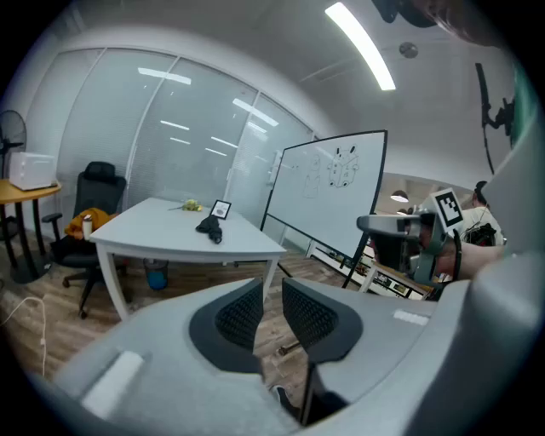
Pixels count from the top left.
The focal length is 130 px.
Of pixel (354,128) and pixel (214,128), the shallower in depth is pixel (214,128).
Relative to the camera, pixel (243,212) sits at a depth of 5.6 ft.
In camera coordinates, pixel (258,123) has a depth of 4.7 ft.
Taking depth into account, pixel (243,212) and pixel (214,128) are 3.6 ft apart.
In this image, the depth of pixel (250,156) is roughly 5.0 ft.
